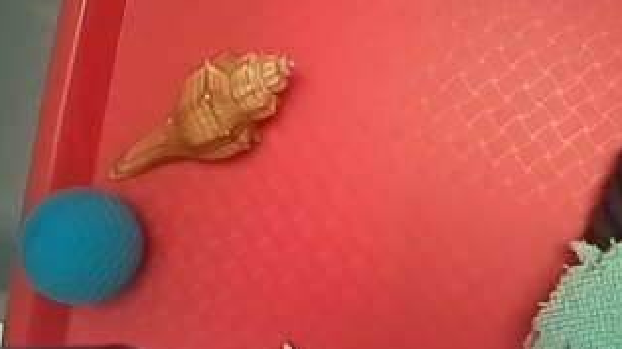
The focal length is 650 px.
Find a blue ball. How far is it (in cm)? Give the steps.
Location: (83, 235)
Edge pixels: (20, 246), (141, 246)
Size in the image = 141 − 20 = 121 px
Physical size ≈ 4.1 cm
Depth = focal length × physical size ÷ size in the image = 650 × 4.1 ÷ 121 = 22.0 cm
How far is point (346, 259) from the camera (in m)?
0.24
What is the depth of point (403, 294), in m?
0.24
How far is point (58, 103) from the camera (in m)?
0.24
